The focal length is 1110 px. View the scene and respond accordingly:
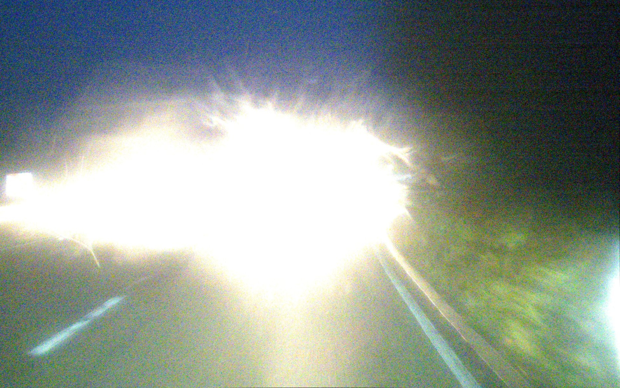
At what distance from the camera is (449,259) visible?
16.5 meters

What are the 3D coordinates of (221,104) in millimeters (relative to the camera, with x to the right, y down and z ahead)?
(-4154, -4058, 52823)

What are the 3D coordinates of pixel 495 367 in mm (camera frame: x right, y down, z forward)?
(1459, 1370, 8620)

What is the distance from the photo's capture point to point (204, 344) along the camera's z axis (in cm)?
981

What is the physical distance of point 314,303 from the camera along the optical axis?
506 inches

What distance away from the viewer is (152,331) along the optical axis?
34.9 feet

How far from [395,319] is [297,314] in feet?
3.39

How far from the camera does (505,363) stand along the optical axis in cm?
858

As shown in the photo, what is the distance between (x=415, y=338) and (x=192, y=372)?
106 inches

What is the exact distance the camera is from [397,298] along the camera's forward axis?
13.5 meters

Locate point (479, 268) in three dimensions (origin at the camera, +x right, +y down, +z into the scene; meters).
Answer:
(2.21, 1.00, 14.26)

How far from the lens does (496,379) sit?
331 inches

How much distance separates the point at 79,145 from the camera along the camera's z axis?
2539 centimetres

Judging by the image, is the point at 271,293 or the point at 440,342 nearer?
the point at 440,342

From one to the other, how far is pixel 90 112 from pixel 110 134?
67cm

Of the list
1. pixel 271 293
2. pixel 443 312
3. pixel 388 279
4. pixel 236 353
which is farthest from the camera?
pixel 388 279

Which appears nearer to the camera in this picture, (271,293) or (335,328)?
(335,328)

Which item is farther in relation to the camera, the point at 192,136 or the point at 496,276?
the point at 192,136

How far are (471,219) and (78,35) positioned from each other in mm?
10074

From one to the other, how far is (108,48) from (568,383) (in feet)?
64.3

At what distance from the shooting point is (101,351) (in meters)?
9.33

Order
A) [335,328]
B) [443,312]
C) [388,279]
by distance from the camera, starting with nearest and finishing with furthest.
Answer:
[335,328], [443,312], [388,279]

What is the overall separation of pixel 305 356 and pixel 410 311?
3.07 metres
